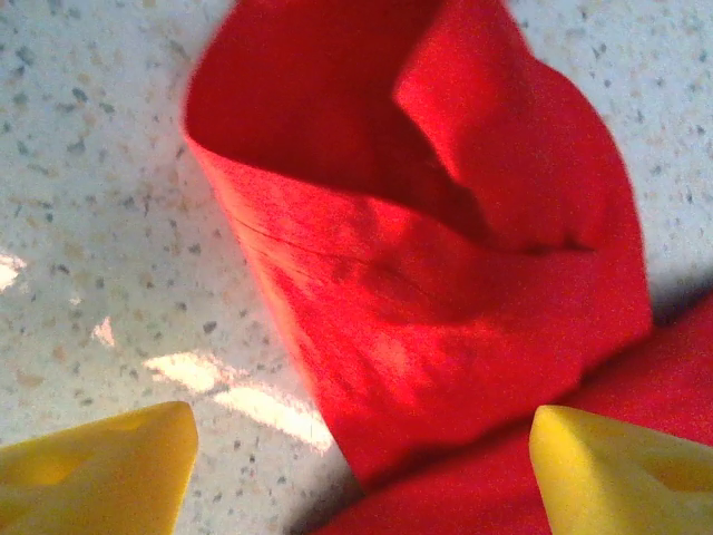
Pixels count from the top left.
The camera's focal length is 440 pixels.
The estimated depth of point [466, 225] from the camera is 0.111 m.
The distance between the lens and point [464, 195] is 0.108 m.
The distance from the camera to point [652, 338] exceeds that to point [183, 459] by 0.054 m.
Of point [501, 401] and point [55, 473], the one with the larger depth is point [501, 401].
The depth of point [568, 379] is 0.132 m.
